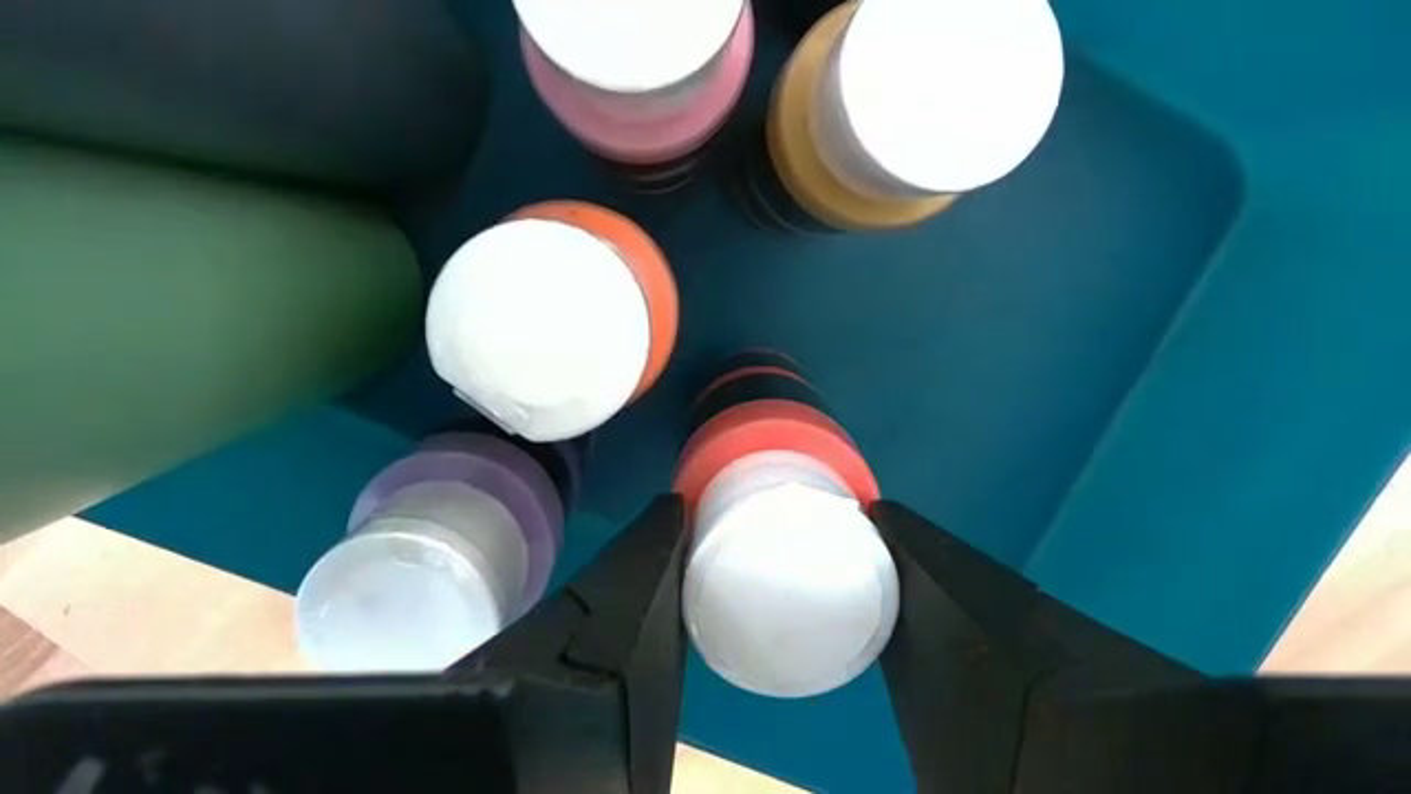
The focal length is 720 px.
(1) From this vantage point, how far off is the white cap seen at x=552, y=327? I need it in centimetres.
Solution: Around 8.4 cm
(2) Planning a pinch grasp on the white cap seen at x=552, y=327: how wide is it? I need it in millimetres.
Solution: Around 26 mm
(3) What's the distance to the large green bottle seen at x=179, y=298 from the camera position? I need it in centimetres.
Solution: Around 8.0 cm
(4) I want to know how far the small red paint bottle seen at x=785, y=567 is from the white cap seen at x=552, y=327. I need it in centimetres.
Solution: Around 4.1 cm
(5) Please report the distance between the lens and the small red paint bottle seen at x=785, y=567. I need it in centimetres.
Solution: Around 8.8 cm
